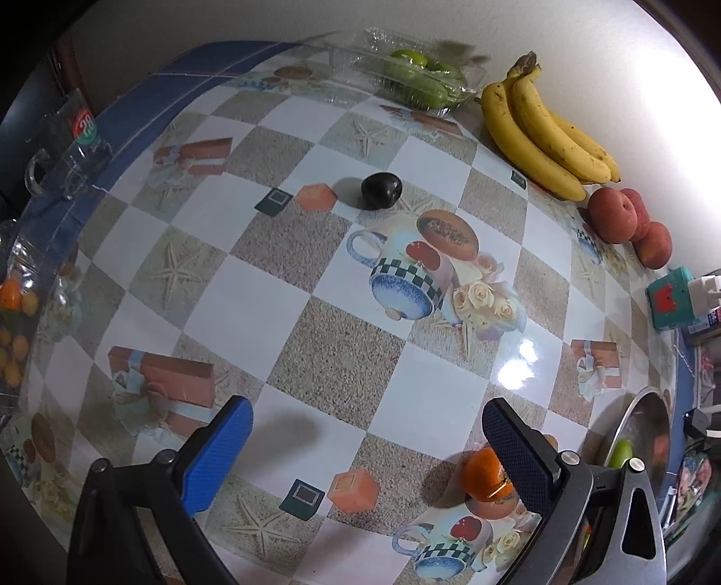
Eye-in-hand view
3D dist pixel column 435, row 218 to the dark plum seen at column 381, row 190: 5 cm.
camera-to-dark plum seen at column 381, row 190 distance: 18 cm.
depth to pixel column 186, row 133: 19 cm.
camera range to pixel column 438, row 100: 23 cm.
